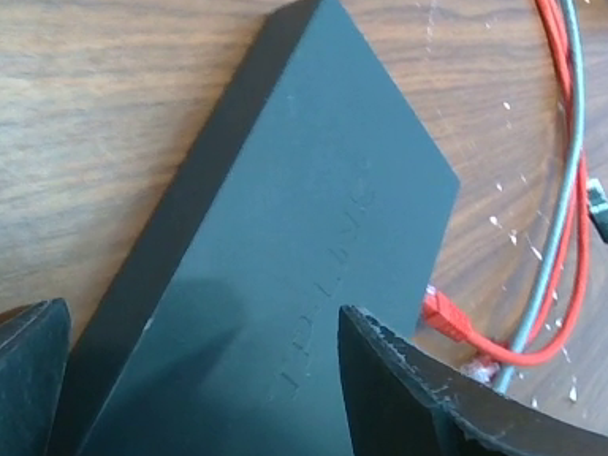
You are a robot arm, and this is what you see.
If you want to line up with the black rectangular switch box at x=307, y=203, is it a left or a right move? right
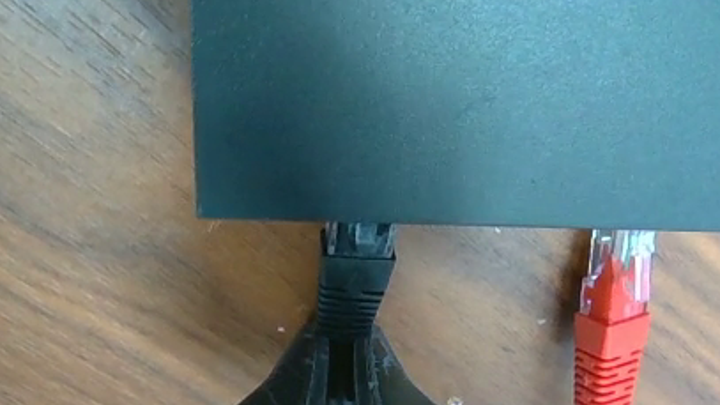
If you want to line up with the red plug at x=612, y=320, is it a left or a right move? right
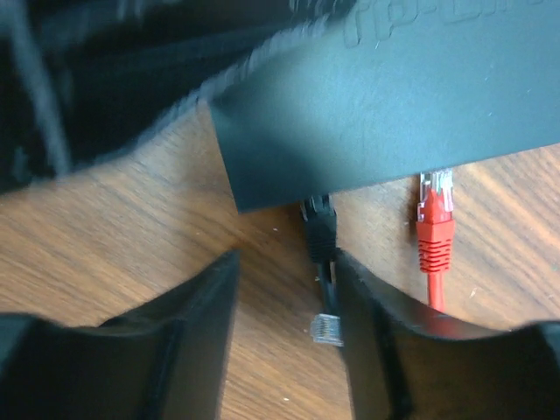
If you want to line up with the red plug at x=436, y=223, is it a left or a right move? right
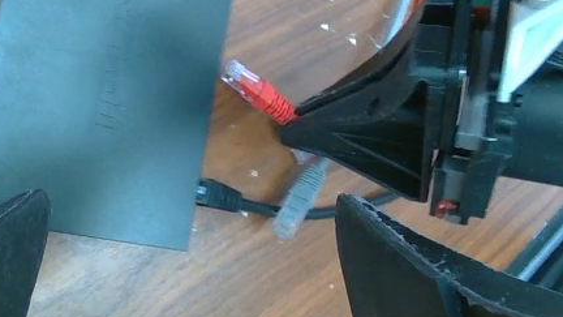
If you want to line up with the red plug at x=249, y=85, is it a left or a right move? right
